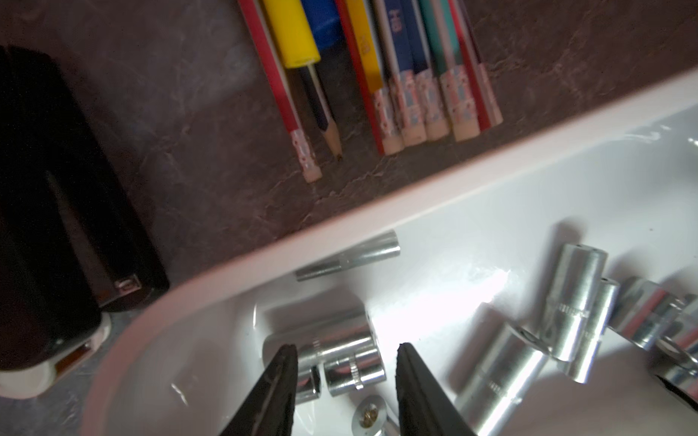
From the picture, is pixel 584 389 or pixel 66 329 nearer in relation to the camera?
pixel 66 329

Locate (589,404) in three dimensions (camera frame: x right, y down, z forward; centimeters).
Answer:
(12.5, 9.1, 13.4)

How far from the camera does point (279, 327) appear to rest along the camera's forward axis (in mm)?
119

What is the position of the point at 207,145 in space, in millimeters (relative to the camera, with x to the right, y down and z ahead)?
(-61, -29, 107)

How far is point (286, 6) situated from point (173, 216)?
3.63 inches

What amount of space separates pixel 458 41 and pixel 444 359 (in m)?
0.126

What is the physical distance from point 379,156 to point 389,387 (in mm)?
106

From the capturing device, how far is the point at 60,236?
3.11 inches

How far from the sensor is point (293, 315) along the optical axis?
119mm

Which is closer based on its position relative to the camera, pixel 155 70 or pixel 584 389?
pixel 155 70

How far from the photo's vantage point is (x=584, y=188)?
0.113 meters

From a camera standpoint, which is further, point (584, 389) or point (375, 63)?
point (584, 389)

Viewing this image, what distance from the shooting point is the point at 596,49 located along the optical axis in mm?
102

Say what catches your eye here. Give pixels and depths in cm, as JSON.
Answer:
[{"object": "neighbour", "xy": [339, 344], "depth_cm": 10.8}, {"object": "short socket", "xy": [354, 374], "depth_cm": 11.0}]

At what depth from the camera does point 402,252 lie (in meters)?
0.115

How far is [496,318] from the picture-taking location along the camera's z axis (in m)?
0.124

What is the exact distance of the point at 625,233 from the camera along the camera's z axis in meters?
0.118

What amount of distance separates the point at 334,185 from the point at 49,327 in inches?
3.90
